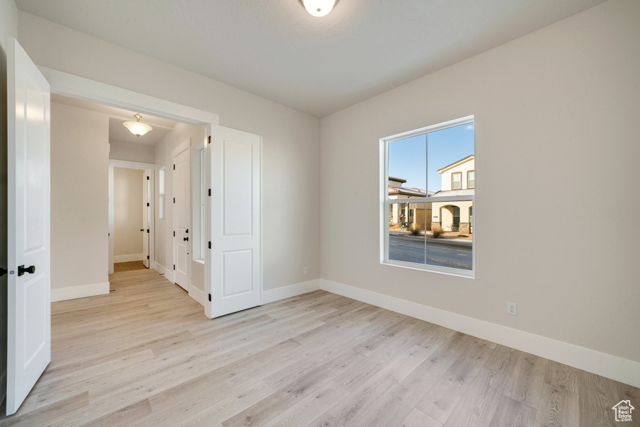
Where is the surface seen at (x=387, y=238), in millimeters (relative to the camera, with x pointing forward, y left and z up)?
(3727, -969, -357)

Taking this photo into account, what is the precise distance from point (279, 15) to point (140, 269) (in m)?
6.27

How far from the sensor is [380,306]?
3.66 metres

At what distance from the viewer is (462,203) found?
9.95ft

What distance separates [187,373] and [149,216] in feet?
17.0

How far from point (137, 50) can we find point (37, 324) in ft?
8.71

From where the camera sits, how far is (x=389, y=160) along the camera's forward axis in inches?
148

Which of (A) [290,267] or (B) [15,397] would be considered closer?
(B) [15,397]

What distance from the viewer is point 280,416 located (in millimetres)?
1689

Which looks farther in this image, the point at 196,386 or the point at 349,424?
the point at 196,386

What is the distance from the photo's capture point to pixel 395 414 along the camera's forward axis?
1.71m

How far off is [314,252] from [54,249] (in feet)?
13.0

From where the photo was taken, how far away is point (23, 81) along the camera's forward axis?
1.72 meters

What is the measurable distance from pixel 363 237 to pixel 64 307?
14.1 feet

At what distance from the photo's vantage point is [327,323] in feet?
10.2

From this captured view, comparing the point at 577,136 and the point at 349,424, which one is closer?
the point at 349,424

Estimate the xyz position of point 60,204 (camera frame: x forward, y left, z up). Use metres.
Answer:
(4.02, 3.99, 0.13)

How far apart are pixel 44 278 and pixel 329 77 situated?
339cm

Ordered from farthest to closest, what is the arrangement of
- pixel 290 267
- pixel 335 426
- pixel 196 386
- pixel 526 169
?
pixel 290 267, pixel 526 169, pixel 196 386, pixel 335 426

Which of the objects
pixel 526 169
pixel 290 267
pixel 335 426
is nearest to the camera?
pixel 335 426

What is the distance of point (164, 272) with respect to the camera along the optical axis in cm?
544

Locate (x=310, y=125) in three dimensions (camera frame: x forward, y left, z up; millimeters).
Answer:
(4508, 167, 1523)

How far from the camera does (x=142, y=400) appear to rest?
1829 millimetres
